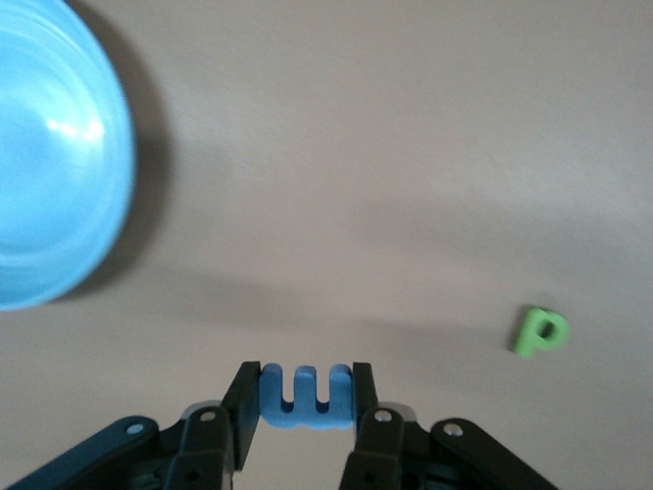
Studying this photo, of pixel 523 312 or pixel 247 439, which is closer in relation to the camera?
pixel 247 439

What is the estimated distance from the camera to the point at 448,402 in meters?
0.256

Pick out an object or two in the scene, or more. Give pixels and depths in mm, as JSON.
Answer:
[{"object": "small blue letter", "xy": [304, 399], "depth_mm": 145}]

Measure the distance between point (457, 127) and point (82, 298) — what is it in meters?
0.262

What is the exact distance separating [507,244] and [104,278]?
25.6 centimetres

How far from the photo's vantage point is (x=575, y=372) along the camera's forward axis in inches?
9.74

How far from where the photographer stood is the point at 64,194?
0.795ft

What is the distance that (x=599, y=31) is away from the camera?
8.39 inches

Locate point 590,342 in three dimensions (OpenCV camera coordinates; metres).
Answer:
(0.162, 0.058, 0.243)

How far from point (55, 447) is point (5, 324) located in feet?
0.315

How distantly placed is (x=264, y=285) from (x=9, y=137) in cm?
18.0

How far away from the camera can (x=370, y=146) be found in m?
0.232

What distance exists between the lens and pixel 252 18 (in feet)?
0.736

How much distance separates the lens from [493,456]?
0.097 m

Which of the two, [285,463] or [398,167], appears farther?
[285,463]

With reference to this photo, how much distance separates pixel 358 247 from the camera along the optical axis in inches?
9.56

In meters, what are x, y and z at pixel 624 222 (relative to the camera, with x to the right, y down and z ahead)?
(0.173, -0.016, 0.229)

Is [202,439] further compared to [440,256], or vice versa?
[440,256]
